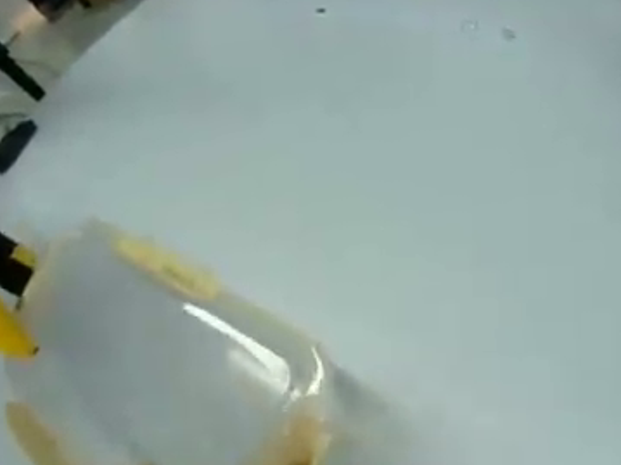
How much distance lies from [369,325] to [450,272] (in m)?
0.056

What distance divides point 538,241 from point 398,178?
0.324 ft

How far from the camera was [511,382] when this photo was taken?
0.521 ft

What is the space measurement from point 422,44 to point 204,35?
27.7 centimetres

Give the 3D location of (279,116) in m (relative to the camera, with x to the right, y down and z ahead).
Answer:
(-0.022, -0.096, 0.293)

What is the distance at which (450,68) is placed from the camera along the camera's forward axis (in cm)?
28.3

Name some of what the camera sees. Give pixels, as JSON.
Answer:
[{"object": "container", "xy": [165, 386]}]

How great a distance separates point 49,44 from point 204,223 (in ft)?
15.849

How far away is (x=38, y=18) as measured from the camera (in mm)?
3632

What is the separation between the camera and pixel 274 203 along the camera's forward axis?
0.248 metres

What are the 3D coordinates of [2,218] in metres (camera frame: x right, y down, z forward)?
(-0.397, -0.039, 0.358)

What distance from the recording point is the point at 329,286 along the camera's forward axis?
20.8 cm

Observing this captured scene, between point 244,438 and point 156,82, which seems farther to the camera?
point 156,82

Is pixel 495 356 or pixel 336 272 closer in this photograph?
pixel 495 356

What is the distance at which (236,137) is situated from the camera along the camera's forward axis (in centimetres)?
29.3

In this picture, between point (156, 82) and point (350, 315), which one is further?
point (156, 82)

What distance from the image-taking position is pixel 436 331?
7.17 inches

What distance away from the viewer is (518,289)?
18.3 centimetres
